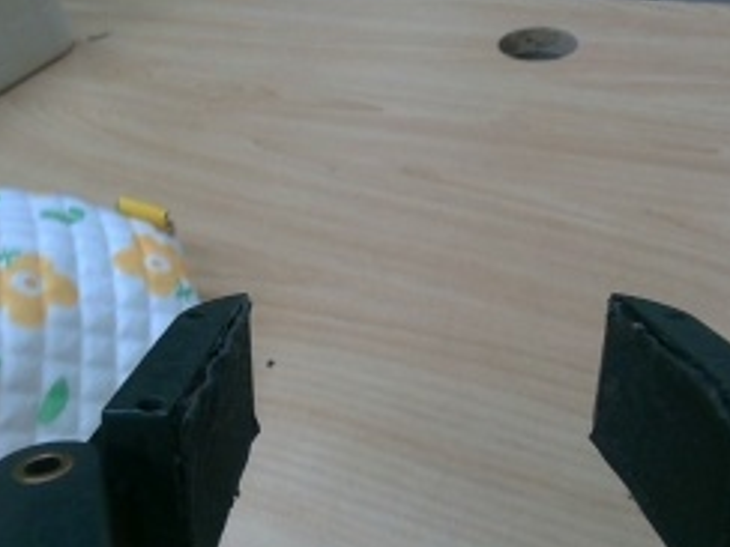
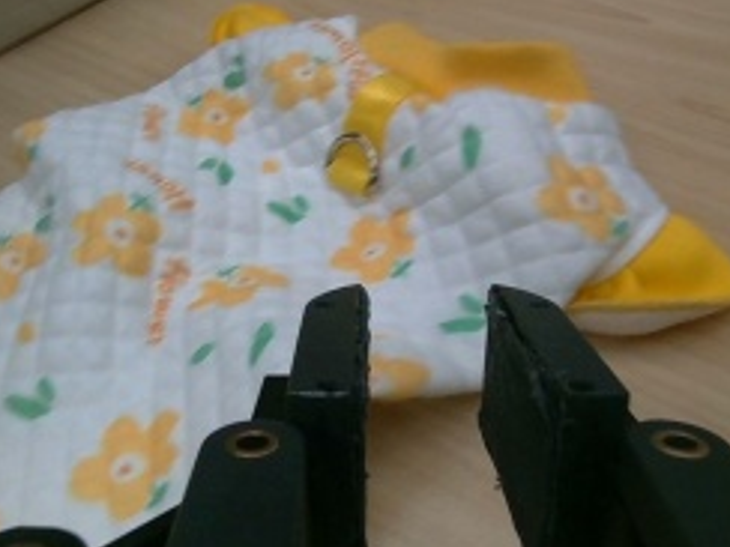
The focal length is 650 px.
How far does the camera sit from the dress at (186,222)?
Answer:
20.9 cm.
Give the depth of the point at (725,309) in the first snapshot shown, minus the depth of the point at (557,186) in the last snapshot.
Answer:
5.4 cm.
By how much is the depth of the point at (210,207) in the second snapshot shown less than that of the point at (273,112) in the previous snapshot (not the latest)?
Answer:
17.1 cm.
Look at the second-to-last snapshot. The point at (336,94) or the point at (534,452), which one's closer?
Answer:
The point at (534,452).
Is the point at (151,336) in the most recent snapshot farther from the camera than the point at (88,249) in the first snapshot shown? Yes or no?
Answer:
No.
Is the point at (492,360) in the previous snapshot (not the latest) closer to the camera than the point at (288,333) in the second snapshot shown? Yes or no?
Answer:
No.
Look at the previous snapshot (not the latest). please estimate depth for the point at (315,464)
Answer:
21.0 cm.
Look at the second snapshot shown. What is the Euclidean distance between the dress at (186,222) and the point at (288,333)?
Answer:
6.7 cm.
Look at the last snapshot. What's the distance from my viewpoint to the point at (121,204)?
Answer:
20.4 cm.
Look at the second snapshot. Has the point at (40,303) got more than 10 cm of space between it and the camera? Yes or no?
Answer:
Yes.
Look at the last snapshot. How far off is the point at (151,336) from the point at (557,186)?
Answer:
12.3 cm.
